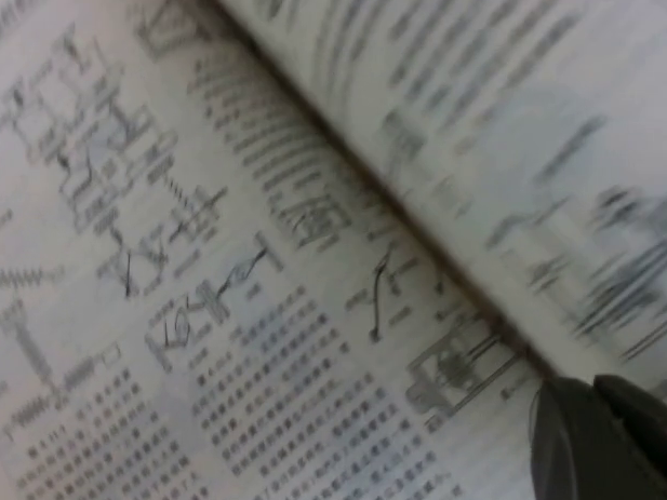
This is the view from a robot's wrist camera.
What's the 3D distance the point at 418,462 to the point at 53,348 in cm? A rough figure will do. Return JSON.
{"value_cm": 12}
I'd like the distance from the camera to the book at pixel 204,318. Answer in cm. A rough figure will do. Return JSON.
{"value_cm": 20}
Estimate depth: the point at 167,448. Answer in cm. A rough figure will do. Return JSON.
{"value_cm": 19}
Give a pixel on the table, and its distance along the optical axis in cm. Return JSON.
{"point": null, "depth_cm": null}
